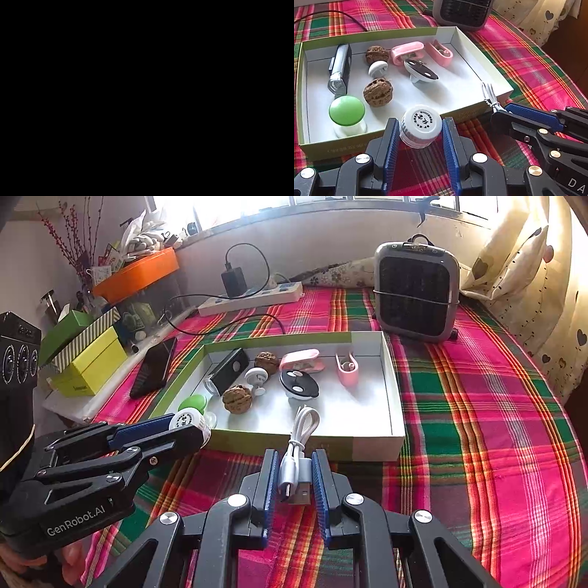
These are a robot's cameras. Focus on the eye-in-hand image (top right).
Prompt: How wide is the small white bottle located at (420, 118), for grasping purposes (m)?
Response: Roughly 0.026 m

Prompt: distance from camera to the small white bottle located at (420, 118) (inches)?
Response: Roughly 4.7 in

